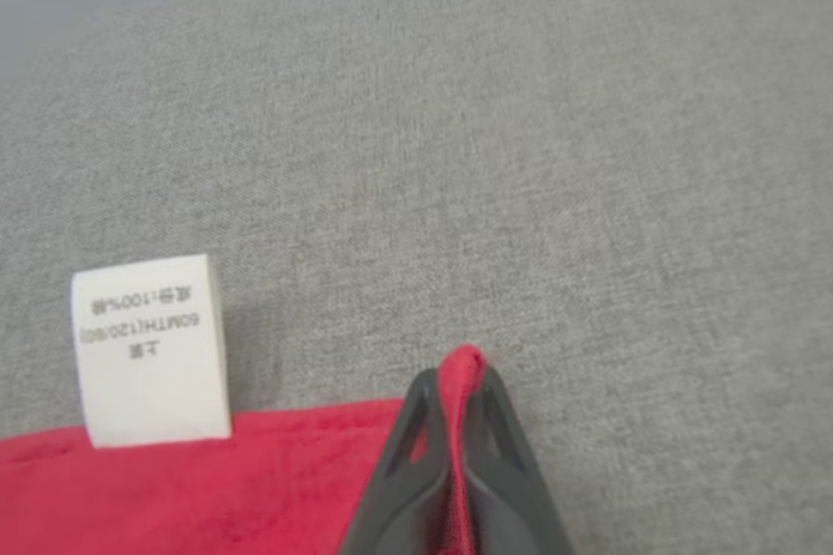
Query: In the camera's frame, with x right, y forward, z up, what is the (x, y, z) position of the white care label in meters?
Result: (-0.053, 0.103, -0.004)
